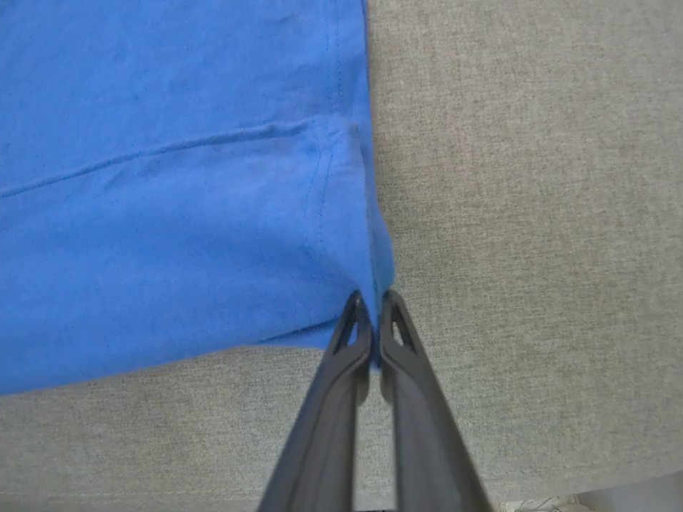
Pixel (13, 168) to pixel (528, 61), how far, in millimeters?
249
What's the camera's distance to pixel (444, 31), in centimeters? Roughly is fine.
16
